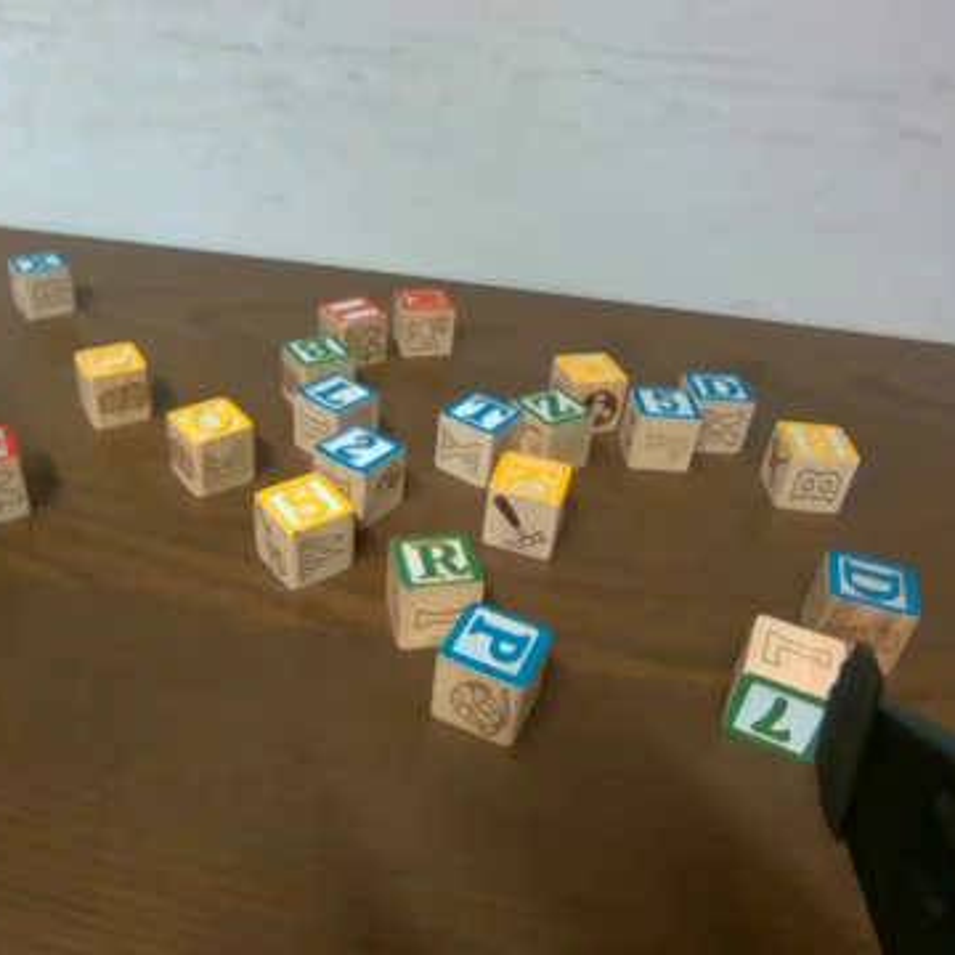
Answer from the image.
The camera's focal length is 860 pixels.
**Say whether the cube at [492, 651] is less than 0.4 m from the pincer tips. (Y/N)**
Y

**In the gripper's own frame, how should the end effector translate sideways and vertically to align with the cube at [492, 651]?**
0.035 m to the right, 0.097 m down

